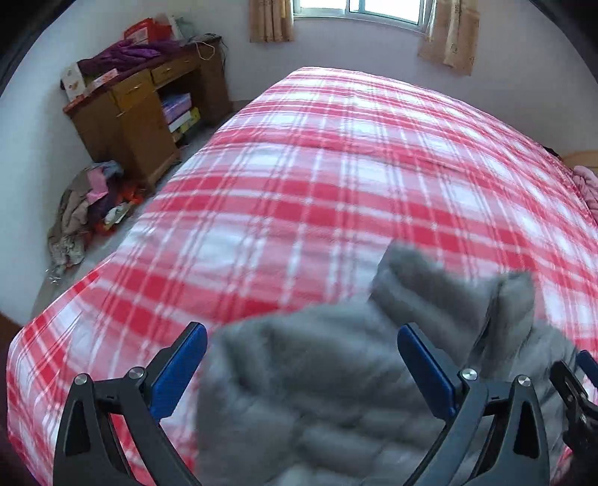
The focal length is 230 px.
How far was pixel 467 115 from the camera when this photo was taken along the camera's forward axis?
0.532 meters

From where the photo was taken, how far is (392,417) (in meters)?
0.122

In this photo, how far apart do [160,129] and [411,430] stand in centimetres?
155.7

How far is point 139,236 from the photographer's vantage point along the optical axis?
0.258m

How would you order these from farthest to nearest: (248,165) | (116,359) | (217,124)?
1. (217,124)
2. (248,165)
3. (116,359)

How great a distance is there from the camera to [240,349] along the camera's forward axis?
0.504 feet

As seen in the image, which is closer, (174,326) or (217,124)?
(174,326)

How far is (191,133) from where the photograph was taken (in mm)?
1397

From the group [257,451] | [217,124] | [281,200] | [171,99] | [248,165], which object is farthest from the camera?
[217,124]

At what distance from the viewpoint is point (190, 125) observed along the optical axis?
1.345m

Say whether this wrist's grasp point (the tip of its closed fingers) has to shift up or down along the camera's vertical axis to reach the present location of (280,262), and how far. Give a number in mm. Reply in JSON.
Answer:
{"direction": "up", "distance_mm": 31}

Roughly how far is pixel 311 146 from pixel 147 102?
1186mm

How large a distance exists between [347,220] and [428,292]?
4.90 inches

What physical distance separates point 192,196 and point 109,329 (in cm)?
20.7

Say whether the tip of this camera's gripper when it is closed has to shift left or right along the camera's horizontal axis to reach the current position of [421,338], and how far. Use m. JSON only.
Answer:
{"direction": "right", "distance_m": 0.052}

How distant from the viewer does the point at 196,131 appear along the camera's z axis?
144.2cm

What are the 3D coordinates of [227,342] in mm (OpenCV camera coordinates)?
(-55, 63, 158)

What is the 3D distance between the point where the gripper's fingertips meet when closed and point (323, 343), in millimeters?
33

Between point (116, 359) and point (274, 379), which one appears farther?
point (116, 359)

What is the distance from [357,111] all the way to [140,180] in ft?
4.195

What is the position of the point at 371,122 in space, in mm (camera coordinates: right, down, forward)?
(144, -284, 407)

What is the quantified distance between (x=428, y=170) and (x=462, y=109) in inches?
23.86

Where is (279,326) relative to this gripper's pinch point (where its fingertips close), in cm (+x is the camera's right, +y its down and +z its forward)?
(-1.7, 1.5, 3.3)

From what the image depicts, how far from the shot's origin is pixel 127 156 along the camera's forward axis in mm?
921

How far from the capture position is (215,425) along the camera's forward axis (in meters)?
0.118

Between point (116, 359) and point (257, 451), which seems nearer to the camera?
point (257, 451)

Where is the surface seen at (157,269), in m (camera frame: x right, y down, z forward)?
(-0.164, 0.012, 0.227)
